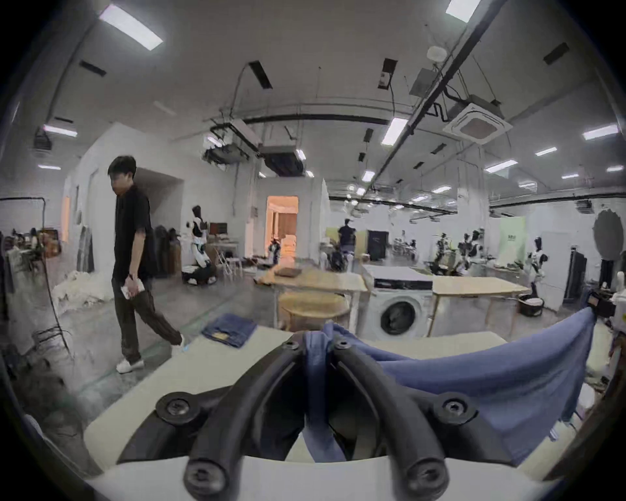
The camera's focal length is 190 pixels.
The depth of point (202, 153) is 483 cm.
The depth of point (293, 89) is 390 cm.
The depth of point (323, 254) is 300 cm.
